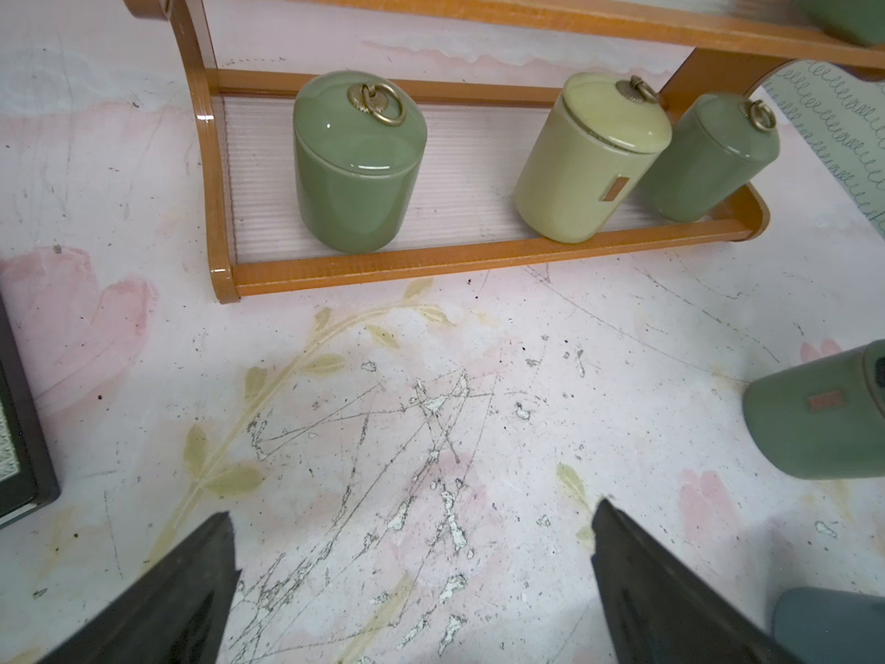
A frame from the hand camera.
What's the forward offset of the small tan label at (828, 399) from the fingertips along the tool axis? 14.6 cm
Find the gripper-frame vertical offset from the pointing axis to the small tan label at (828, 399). down by 7.4 cm
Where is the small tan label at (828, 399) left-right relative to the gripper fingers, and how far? right by 28.6 cm
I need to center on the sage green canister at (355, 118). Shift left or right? left
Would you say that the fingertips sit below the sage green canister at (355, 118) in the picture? yes
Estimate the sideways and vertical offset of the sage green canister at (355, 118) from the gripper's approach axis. left by 3.1 cm and up by 8.9 cm
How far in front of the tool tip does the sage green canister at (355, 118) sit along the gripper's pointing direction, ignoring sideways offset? 15.2 cm
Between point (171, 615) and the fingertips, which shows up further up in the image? the fingertips
